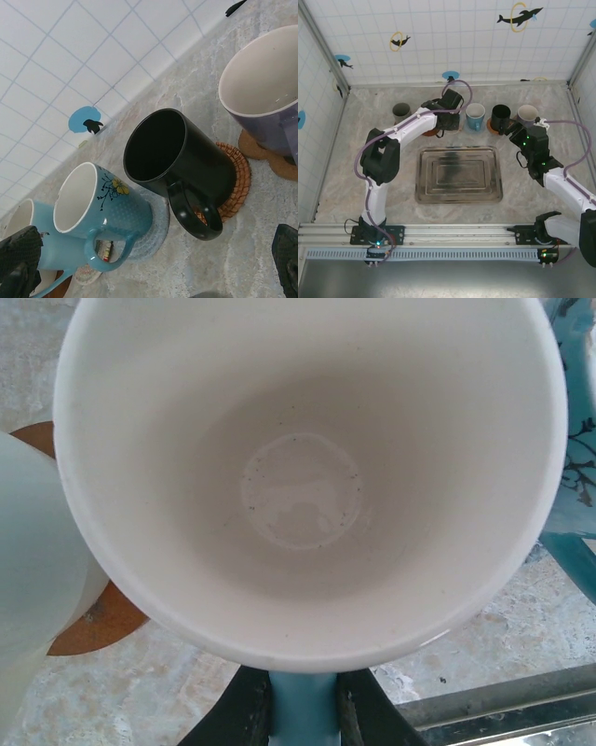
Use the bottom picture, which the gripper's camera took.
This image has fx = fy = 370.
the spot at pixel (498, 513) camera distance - 0.065 m
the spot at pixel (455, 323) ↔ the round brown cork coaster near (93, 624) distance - 0.179 m
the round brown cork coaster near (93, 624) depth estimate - 0.166 m
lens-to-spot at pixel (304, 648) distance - 0.056 m
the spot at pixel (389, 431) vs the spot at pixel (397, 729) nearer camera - the spot at pixel (397, 729)
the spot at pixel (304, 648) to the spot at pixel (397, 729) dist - 0.018 m
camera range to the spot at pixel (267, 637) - 0.059 m
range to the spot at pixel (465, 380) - 0.075 m
